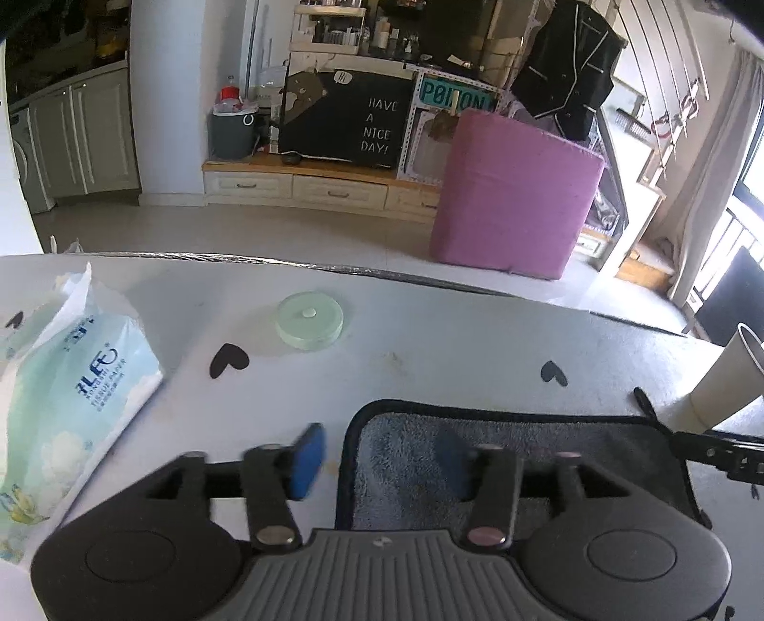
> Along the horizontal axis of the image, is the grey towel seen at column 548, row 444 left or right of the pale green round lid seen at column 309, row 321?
Right
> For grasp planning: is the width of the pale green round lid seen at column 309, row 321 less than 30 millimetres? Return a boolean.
False
